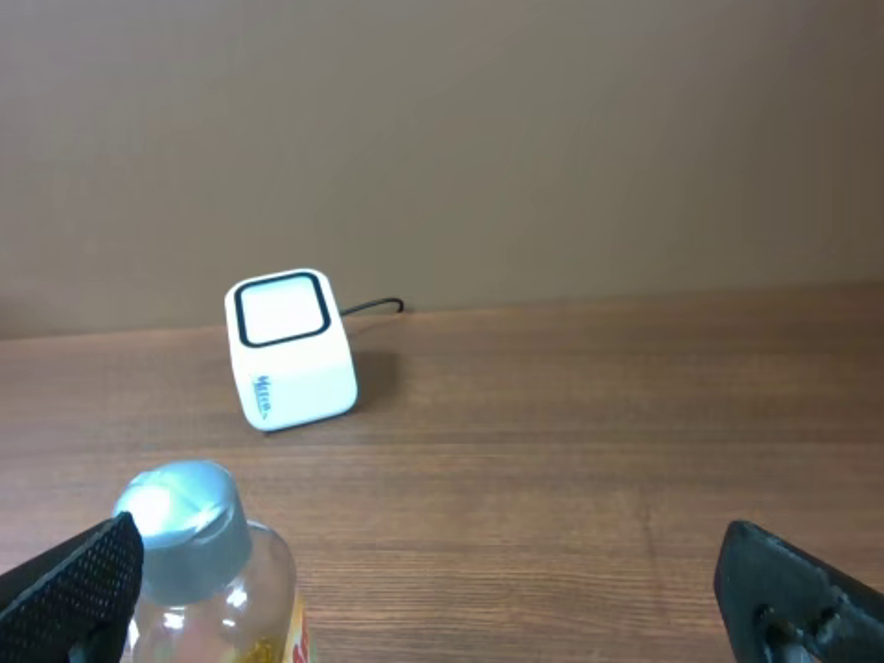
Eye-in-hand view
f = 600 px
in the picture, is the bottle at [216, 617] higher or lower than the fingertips lower
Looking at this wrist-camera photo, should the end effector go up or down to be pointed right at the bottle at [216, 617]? down
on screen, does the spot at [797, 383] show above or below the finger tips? above
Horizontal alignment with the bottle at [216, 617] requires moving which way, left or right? left
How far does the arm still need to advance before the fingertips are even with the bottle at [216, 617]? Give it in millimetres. around 35 mm
